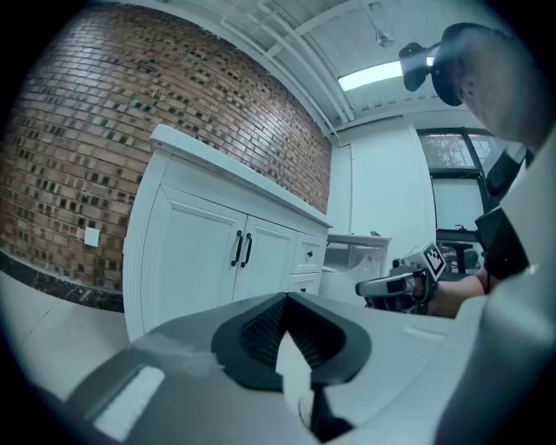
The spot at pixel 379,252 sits 102 centimetres from the camera.
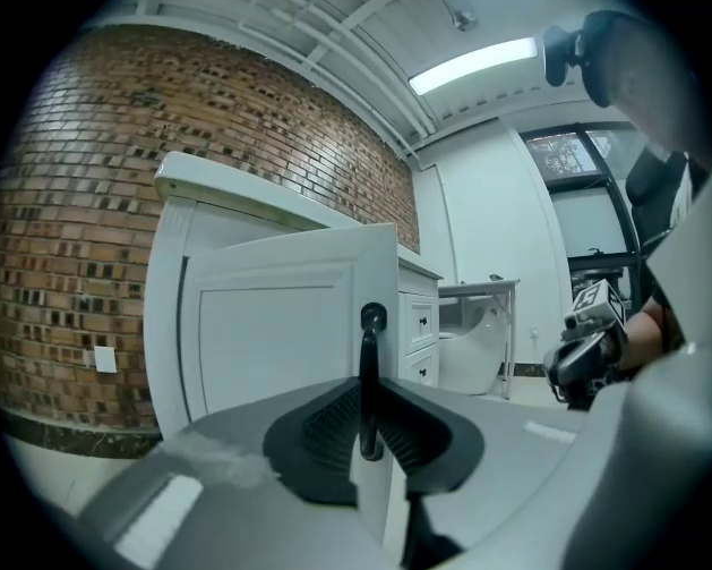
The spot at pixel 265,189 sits 24 centimetres from the camera.
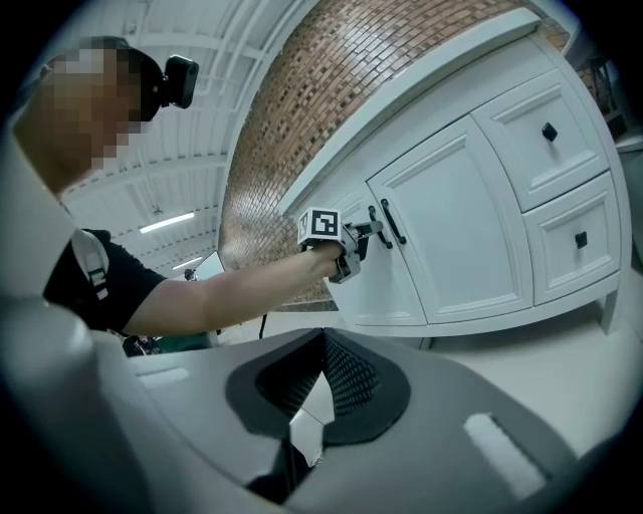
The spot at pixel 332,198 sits 45 centimetres from the camera.
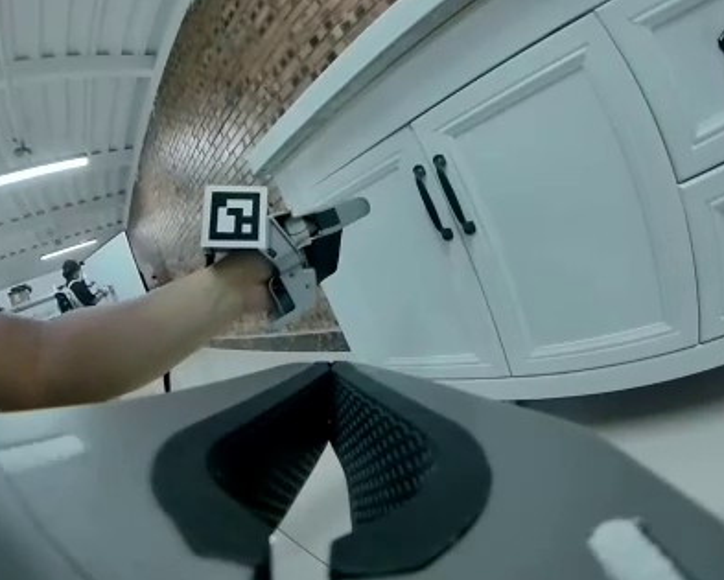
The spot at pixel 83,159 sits 218 centimetres from the camera.
